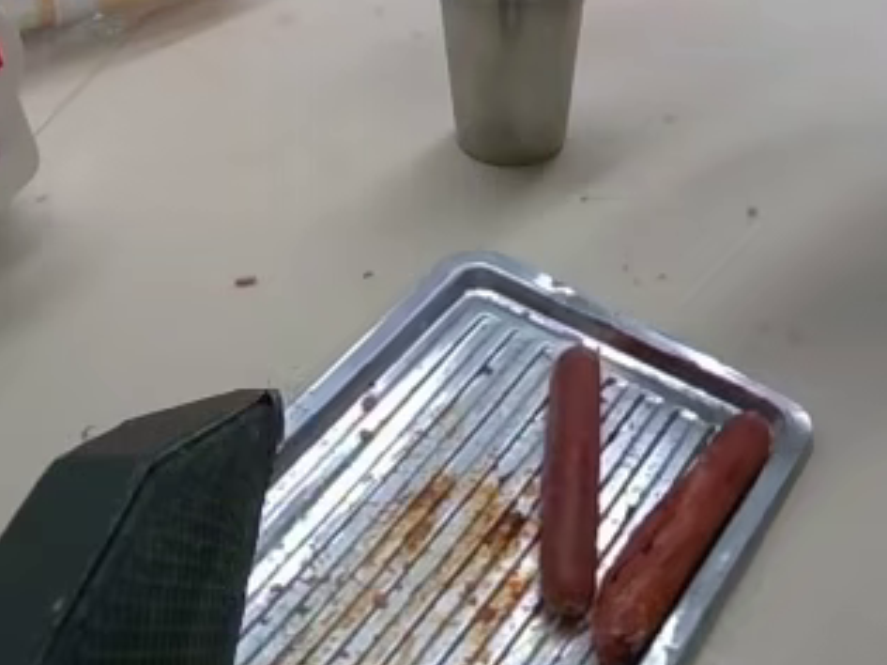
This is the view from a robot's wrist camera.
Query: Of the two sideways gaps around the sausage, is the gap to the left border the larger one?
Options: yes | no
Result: yes
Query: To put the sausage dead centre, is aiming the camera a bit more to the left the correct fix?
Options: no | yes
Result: no
